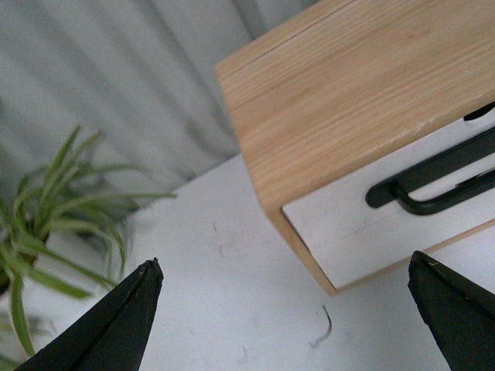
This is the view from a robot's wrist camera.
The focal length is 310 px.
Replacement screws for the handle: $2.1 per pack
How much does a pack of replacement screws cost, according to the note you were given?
A pack costs $2.1.
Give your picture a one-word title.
Reaching
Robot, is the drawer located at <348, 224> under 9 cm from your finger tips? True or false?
False.
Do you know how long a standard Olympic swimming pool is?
An Olympic swimming pool is 50 metres long.
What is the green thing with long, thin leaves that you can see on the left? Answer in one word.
Plant
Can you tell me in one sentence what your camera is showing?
A wooden-topped unit with a white front and a black handle stands on a pale surface, with a blurry green plant to the left and black gripper fingers at the bottom.
